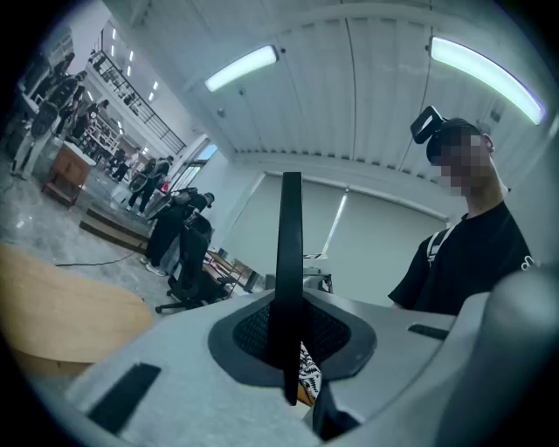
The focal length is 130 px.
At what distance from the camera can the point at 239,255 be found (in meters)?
2.341

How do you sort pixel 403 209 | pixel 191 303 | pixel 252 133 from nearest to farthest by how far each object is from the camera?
pixel 191 303 → pixel 403 209 → pixel 252 133

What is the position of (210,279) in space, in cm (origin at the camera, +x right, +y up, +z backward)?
(-78.4, -59.6, -125.4)

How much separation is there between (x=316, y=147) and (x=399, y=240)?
1.995 m

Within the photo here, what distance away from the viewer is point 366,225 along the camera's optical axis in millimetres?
1834

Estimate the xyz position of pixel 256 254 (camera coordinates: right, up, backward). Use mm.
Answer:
(-465, -525, -2240)

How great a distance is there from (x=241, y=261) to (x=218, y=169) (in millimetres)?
2693

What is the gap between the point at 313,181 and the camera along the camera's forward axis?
239.1cm

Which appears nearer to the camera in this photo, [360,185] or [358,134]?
[358,134]

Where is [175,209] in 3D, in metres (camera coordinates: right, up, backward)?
(-1.567, 0.224, -1.600)

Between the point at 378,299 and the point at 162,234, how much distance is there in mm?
3135

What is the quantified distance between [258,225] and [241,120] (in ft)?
6.829

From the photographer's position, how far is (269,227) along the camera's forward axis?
7.738 ft

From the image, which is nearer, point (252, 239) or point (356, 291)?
point (356, 291)

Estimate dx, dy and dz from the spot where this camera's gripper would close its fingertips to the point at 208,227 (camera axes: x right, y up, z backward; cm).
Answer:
(-65.3, 2.8, -94.1)

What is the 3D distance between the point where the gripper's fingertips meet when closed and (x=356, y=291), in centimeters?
198.2

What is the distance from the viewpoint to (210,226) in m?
1.055

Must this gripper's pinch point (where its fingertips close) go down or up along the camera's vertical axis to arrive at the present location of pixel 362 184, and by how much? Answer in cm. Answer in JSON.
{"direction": "up", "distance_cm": 70.3}

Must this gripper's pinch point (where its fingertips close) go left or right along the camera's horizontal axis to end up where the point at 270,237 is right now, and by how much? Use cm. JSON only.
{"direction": "left", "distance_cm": 23.0}

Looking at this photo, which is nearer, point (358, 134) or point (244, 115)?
point (358, 134)

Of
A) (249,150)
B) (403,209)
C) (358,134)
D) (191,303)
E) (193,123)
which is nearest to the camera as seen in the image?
(191,303)

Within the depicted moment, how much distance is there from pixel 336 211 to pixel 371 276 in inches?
43.82

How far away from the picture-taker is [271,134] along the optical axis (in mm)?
2168

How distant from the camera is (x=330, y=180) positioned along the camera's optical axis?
2.154 meters

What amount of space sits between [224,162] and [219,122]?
48.22 inches

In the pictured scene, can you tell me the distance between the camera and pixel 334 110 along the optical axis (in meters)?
1.304

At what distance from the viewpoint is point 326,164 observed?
2.101 m
